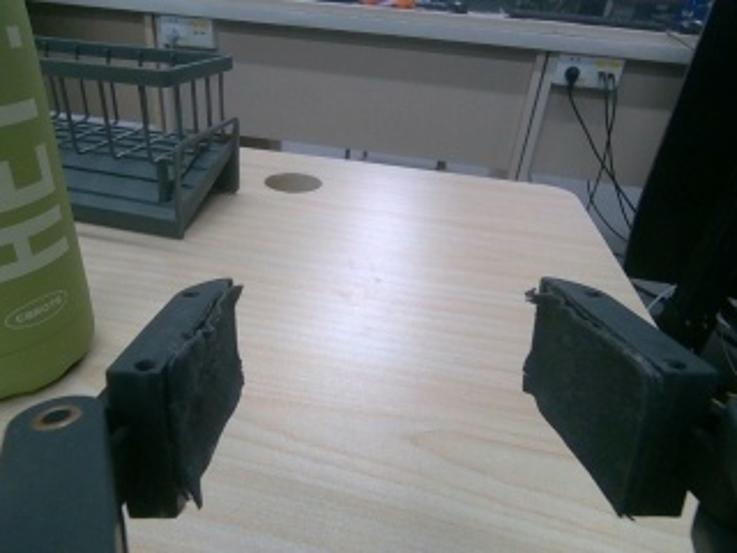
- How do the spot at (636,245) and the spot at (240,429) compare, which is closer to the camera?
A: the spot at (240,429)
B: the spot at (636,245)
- A
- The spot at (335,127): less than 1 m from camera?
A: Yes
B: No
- B
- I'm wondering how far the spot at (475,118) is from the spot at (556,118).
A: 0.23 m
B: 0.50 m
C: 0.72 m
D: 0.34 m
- A
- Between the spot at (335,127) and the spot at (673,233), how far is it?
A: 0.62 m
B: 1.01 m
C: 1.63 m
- B
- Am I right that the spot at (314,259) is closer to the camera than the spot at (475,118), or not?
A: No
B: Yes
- B
